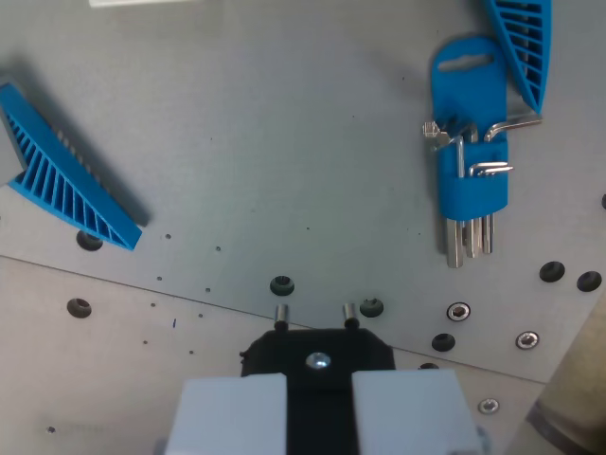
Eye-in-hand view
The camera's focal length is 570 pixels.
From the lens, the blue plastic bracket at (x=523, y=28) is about 33 centimeters away.
